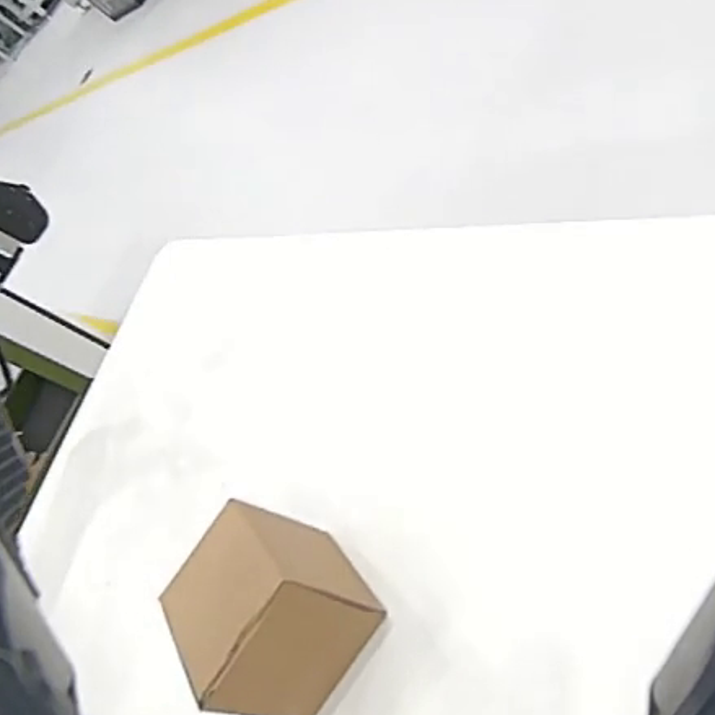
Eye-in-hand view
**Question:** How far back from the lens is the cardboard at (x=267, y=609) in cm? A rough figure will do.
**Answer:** 41 cm

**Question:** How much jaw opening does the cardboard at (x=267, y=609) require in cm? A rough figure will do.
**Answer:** 11 cm

